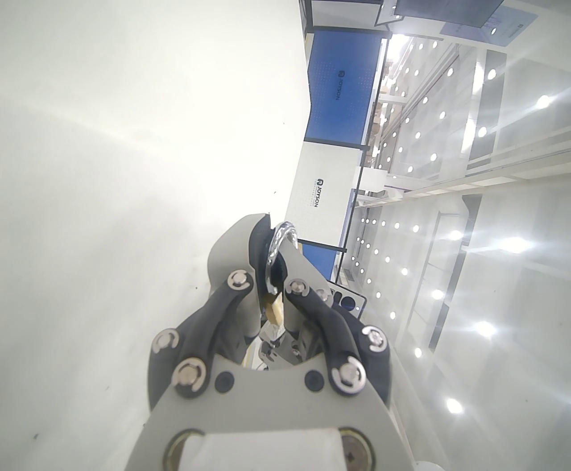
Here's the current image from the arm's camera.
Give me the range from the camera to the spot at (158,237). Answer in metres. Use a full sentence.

In camera coordinates, the spot at (158,237) has a depth of 0.14 m.

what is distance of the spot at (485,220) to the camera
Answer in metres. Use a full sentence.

The z-distance from the camera to the spot at (485,220) is 3.53 m.

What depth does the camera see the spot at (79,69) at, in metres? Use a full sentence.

The estimated depth of the spot at (79,69) from the camera is 0.07 m.

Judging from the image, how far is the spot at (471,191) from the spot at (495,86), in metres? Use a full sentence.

The real-world distance between the spot at (471,191) and the spot at (495,86) is approximately 1.76 m.

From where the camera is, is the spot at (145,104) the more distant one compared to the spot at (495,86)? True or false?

False

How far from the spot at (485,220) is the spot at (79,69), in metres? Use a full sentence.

The estimated distance from the spot at (485,220) to the spot at (79,69) is 5.07 m.

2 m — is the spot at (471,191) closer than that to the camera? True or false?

False

